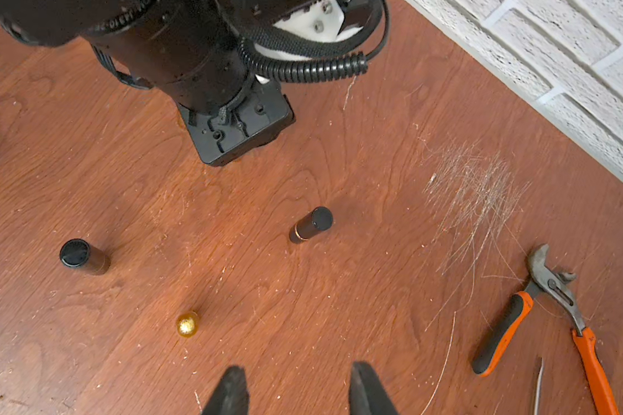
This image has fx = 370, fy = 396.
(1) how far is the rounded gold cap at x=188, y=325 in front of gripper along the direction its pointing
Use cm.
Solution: Roughly 14 centimeters ahead of the tips.
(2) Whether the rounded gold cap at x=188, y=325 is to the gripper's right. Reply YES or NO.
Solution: NO.
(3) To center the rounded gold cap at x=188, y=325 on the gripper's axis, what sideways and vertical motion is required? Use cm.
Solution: You'd move 9 centimeters to the left and 13 centimeters down.
